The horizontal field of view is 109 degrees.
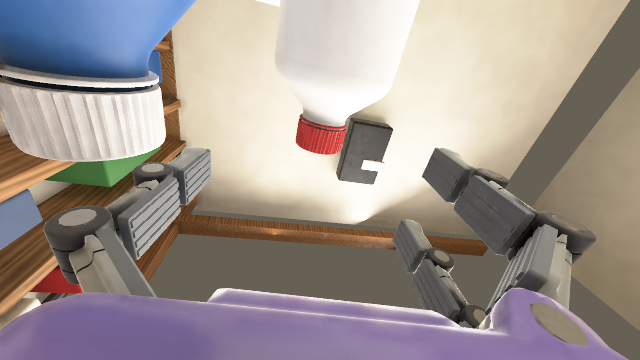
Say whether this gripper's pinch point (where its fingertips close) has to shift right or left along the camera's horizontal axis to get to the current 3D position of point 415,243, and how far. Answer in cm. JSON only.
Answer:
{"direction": "right", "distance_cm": 6.1}

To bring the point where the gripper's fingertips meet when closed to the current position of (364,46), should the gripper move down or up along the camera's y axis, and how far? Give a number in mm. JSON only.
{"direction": "up", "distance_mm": 94}

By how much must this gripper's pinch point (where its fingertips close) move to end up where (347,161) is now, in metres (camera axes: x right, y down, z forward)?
(0.239, -0.161, 1.845)

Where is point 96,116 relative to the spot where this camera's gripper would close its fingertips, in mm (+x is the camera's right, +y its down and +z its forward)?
(-66, -21, -76)

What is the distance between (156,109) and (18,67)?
0.032 meters

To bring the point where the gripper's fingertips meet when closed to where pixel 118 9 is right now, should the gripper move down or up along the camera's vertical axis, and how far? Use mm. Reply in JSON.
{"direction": "up", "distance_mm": 45}

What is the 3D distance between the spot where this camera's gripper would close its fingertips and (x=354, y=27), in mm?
106

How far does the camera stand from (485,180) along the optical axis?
0.334ft

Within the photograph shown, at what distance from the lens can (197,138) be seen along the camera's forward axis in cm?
192.0

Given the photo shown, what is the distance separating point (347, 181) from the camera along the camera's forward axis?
2.100 metres

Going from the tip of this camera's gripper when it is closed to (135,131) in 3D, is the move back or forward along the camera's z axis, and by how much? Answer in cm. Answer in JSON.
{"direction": "back", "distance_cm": 6.6}

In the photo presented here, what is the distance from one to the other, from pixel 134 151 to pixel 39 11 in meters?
0.041

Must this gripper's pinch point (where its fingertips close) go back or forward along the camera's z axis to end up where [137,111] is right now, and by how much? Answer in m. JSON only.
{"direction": "back", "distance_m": 0.068}

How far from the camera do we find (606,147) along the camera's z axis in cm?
240.9

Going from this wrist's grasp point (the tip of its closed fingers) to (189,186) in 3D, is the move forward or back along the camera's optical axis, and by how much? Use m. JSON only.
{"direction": "back", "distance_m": 0.031}

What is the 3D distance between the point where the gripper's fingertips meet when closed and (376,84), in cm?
9.5

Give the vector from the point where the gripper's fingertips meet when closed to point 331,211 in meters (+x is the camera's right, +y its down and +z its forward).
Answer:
(0.124, 0.331, 2.296)

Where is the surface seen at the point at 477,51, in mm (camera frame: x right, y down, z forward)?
(1237, -1009, 1816)

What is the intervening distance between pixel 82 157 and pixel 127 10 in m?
0.047

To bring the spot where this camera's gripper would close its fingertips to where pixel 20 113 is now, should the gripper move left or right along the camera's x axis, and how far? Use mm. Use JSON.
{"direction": "left", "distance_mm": 82}
